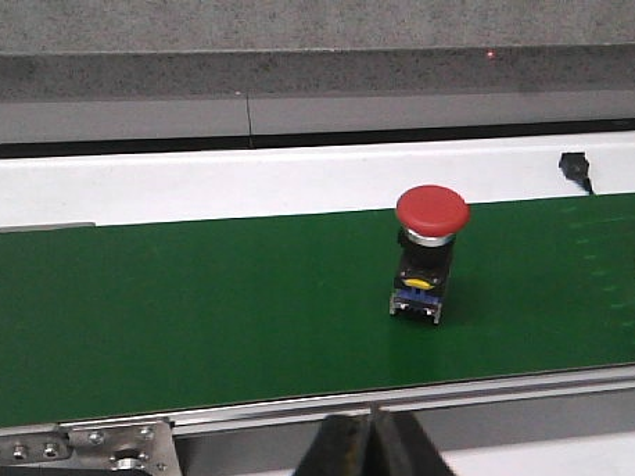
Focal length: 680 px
### How wide do my fingers need to spread to hold the red button, in cm?
about 3.7 centimetres

### i need the depth for the red button
[cm]
about 34.8 centimetres

